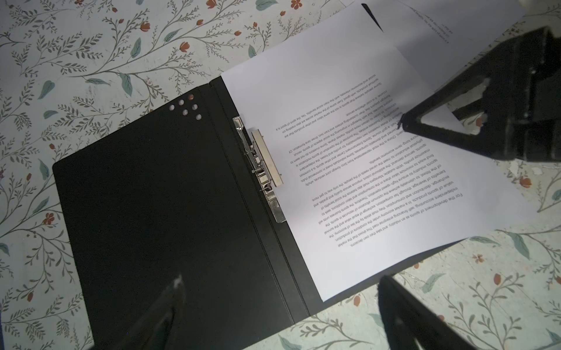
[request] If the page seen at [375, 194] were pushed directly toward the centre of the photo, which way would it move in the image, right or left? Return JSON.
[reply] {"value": "left"}
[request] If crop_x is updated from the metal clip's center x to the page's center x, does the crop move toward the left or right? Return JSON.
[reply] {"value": "right"}
